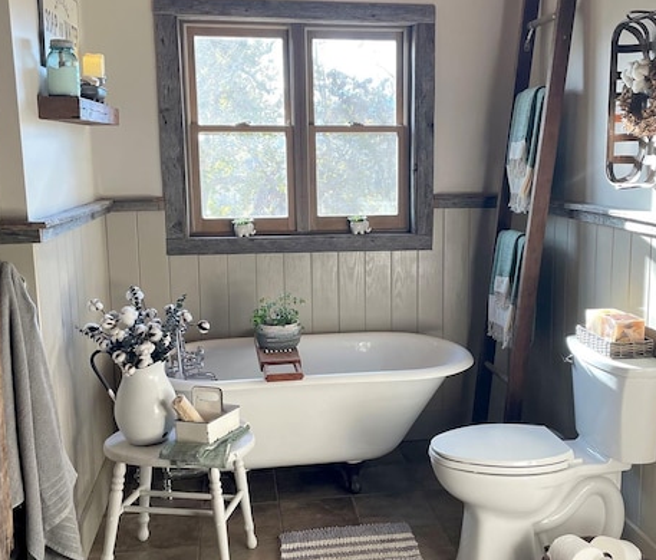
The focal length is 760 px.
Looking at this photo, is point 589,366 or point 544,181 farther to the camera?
point 544,181

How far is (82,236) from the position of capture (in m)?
3.03

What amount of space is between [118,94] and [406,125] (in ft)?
4.41

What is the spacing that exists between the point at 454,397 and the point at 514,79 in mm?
1579

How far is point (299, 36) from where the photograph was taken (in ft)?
11.7

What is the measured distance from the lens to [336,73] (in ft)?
12.0

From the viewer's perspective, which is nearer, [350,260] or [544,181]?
[544,181]

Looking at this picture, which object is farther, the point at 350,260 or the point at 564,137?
the point at 350,260

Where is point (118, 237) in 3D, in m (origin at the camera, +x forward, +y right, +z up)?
(3.54, -0.96, 0.19)

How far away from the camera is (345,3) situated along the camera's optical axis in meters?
3.50

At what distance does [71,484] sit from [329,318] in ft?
5.19

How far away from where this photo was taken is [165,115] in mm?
3491

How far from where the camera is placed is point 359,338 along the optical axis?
3.63 meters

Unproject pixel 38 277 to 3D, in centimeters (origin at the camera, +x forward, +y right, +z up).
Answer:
(239, -89, 1)

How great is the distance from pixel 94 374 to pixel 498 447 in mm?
1715

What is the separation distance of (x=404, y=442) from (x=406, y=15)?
2.07m

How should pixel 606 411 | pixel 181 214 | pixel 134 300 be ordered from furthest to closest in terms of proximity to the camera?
pixel 181 214 → pixel 134 300 → pixel 606 411

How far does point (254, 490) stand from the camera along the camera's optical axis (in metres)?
3.32

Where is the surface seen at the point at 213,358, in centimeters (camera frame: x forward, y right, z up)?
(350, -52, -36)

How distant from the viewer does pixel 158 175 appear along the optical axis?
3541 millimetres

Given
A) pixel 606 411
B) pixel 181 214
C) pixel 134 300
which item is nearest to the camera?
pixel 606 411

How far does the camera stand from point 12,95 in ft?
7.54

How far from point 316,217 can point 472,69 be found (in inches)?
40.7
